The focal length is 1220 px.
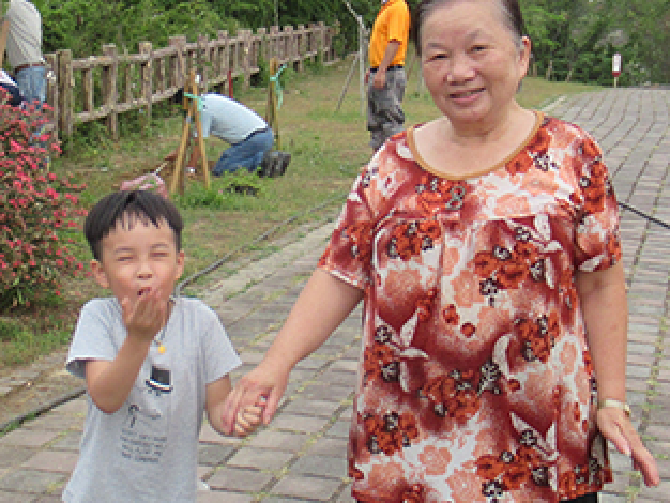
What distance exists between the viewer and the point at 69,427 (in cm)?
475

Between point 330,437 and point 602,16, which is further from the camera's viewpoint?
point 602,16

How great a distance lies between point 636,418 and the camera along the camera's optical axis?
4970 mm

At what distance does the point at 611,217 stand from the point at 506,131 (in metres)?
0.25

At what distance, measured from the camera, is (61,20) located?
14194 mm

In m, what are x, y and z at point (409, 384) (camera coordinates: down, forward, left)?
(0.25, 2.31, -0.14)

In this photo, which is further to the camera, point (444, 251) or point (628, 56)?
point (628, 56)

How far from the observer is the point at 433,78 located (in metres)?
2.29

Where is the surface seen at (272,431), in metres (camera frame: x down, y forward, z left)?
(0.69, 4.78, 0.24)

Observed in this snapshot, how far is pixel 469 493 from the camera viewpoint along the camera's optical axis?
7.43 feet

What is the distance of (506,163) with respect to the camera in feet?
7.43

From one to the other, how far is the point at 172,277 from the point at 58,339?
359 cm

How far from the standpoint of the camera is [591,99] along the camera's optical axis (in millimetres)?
23919

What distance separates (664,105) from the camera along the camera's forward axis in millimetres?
22410

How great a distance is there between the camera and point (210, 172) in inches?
433

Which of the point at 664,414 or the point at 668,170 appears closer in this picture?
the point at 664,414

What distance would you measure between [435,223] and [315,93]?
63.1ft

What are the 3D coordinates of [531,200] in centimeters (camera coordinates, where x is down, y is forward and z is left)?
(-9, 223, -36)

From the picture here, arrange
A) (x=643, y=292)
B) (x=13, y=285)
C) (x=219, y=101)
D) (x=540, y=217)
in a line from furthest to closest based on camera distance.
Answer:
(x=219, y=101) > (x=643, y=292) > (x=13, y=285) > (x=540, y=217)

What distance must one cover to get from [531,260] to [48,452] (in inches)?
109

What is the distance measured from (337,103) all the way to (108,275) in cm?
1643

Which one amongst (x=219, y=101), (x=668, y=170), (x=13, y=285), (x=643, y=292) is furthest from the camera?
(x=668, y=170)

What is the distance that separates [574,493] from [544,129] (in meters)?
0.68
